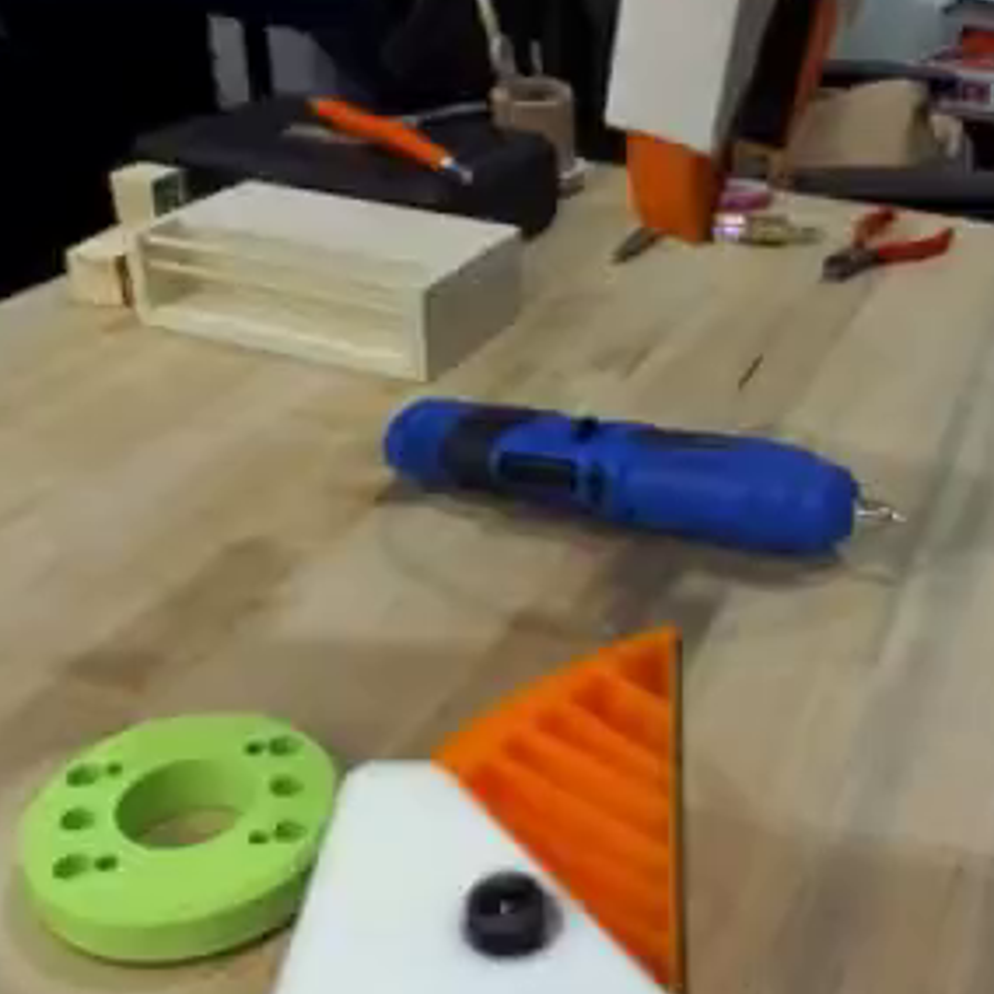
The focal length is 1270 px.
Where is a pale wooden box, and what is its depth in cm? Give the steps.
Position in the image: (344, 281)
Opposite edges: (131, 245), (517, 313)
Apparent size = √((517 - 131)² + (313 - 245)²) = 392 px
Actual size ≈ 21.4 cm
Distance from the camera = focal length × actual size / apparent size = 1270 × 21.4 / 392 = 69.3 cm
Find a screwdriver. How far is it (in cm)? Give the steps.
Position in the image: (740, 491)
Opposite edges: (386, 432), (897, 517)
Apparent size = √((897 - 386)² + (517 - 432)²) = 518 px
Actual size ≈ 22.7 cm
Distance from the camera = focal length × actual size / apparent size = 1270 × 22.7 / 518 = 55.7 cm
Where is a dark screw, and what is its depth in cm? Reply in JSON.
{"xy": [509, 904], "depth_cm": 13.1}
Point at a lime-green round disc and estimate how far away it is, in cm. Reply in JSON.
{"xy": [173, 824], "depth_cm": 38.5}
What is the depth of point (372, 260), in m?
0.667
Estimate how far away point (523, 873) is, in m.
0.136
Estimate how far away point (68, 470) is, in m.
0.570
